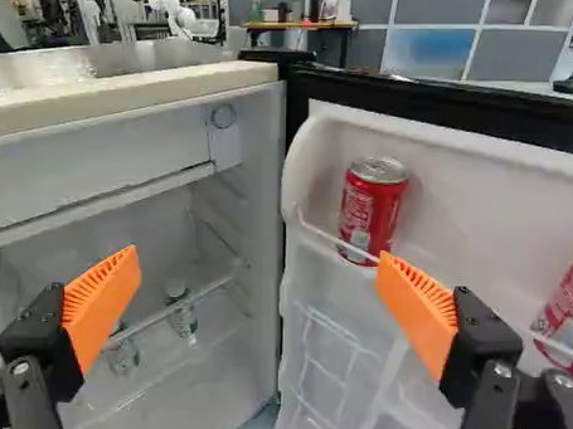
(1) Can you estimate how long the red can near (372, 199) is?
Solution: 8.8 centimetres
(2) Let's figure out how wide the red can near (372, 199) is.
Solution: 5.0 centimetres
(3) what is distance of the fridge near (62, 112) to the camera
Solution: 24.6 centimetres
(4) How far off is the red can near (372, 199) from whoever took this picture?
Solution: 27.0 centimetres
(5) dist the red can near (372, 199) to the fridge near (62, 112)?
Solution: 27.3 centimetres
